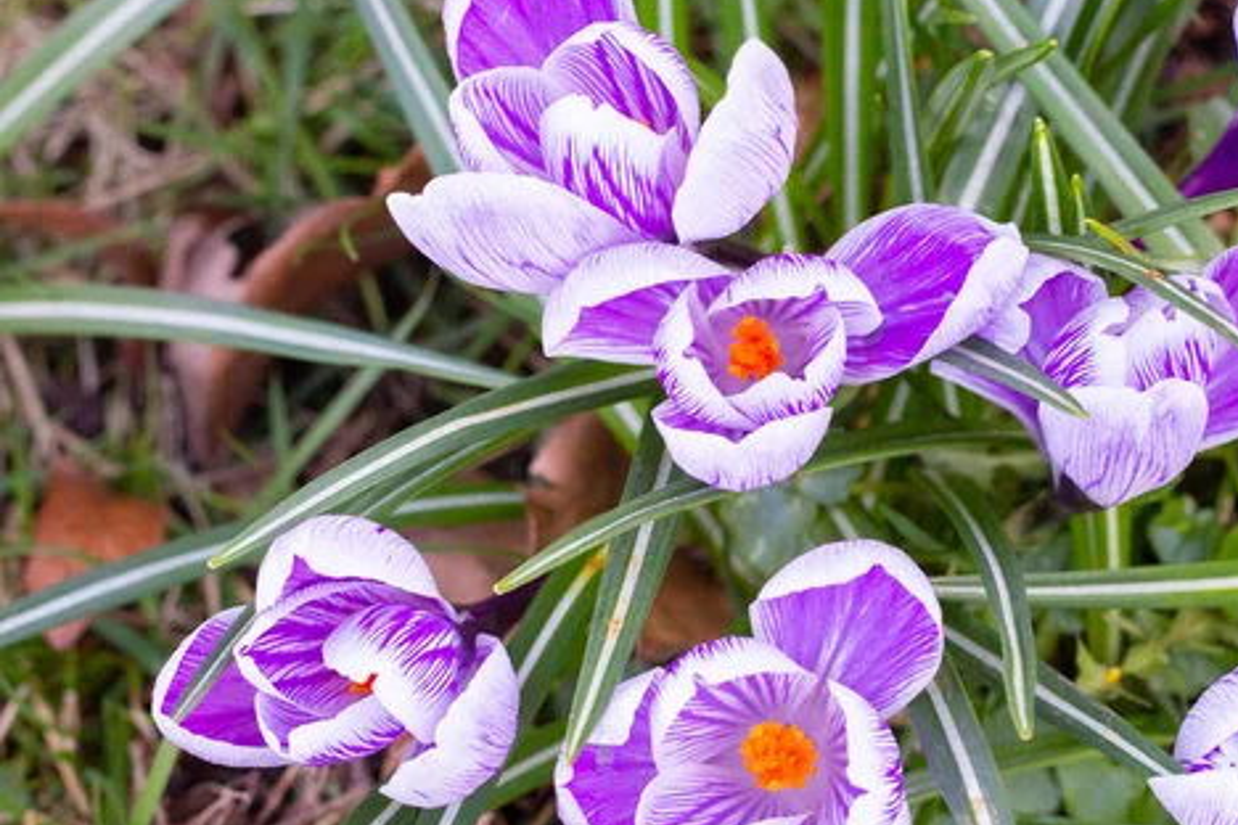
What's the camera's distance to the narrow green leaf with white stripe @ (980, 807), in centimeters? 31.5 cm
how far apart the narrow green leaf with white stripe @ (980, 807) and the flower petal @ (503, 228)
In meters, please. 0.097 m
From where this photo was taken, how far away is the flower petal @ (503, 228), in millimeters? 291 mm
